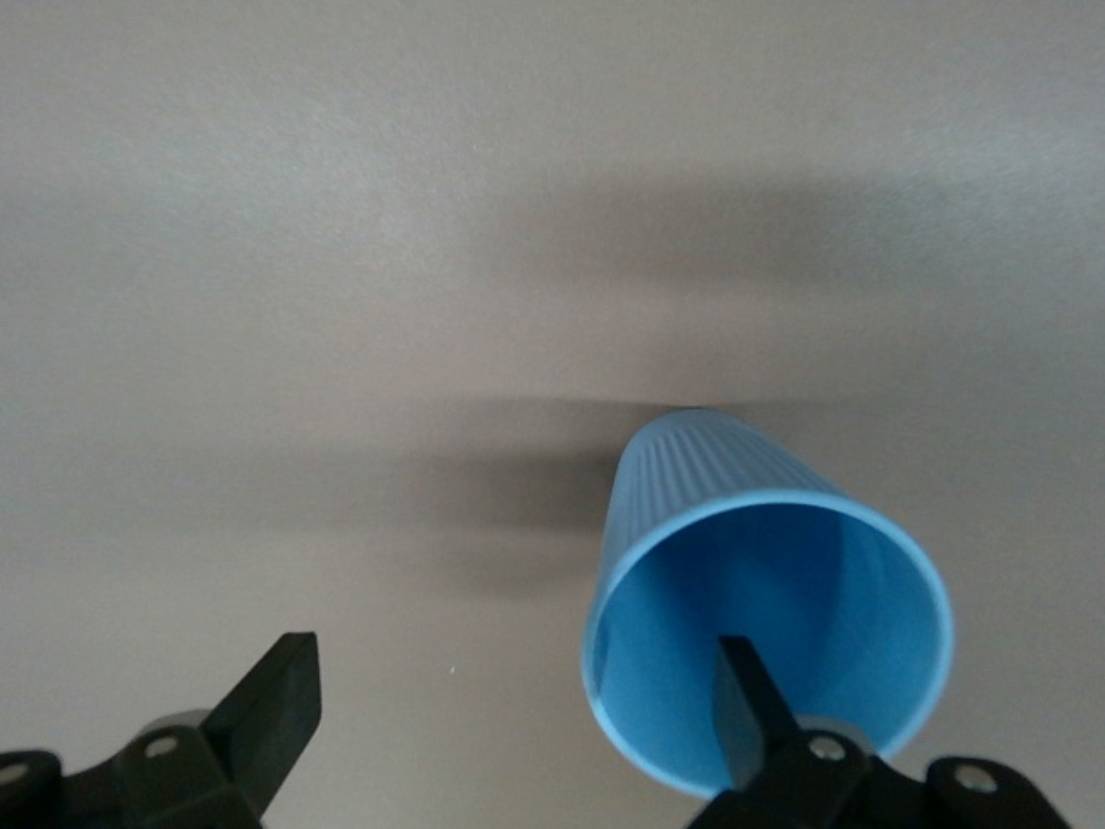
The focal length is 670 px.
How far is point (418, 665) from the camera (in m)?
0.275
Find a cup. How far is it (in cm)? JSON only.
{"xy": [727, 539], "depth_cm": 24.6}
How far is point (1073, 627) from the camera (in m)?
0.264
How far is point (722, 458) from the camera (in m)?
0.168
